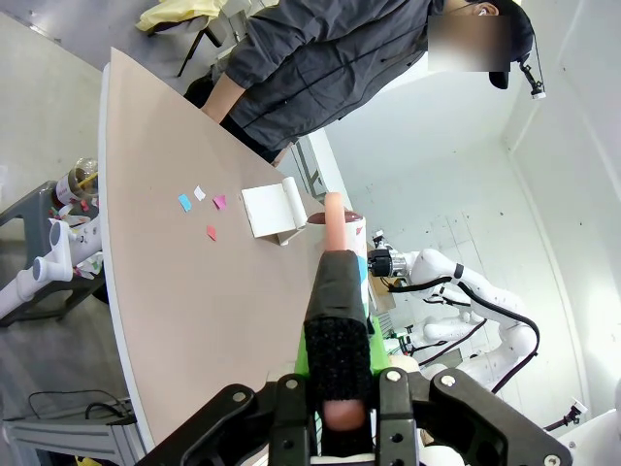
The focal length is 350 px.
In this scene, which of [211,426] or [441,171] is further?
[441,171]

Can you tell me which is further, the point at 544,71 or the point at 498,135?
the point at 498,135

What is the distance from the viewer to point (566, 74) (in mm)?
1881

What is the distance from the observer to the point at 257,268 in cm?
62.9

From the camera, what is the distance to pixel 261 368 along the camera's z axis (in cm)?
51.8

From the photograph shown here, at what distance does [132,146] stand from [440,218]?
13.721 ft

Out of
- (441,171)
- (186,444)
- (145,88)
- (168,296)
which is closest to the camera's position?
(186,444)

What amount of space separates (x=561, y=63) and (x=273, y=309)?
2689mm

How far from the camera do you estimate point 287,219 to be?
26.89 inches

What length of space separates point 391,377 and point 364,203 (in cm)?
457.3

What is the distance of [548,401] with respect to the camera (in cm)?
317.9

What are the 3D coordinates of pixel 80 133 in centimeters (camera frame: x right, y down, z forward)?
(-103.5, -51.4, 122.4)

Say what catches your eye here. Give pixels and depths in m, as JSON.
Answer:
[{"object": "scraps", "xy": [199, 192], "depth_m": 0.522}, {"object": "table", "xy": [147, 273], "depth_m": 0.360}]

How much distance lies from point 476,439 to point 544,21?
290.7 cm

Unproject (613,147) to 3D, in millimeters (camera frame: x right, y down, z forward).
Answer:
(1960, -692, 1655)

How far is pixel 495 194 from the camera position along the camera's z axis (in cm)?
390.6

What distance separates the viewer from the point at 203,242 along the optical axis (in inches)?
19.29

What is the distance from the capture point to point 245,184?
0.702m
